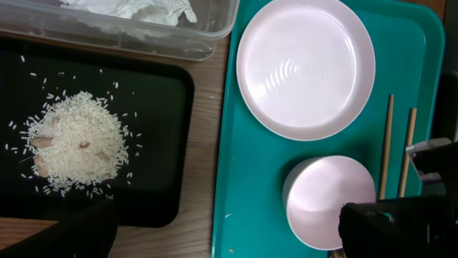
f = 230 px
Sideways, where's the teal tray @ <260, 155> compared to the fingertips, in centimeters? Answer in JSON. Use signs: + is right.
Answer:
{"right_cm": 4.1}
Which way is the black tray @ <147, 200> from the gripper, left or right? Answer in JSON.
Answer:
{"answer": "left"}
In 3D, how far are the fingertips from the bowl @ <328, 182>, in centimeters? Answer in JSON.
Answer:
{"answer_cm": 27.5}
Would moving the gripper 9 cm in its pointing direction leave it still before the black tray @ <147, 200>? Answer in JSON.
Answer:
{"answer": true}
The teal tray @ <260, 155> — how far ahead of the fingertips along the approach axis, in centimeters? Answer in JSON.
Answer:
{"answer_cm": 19.7}
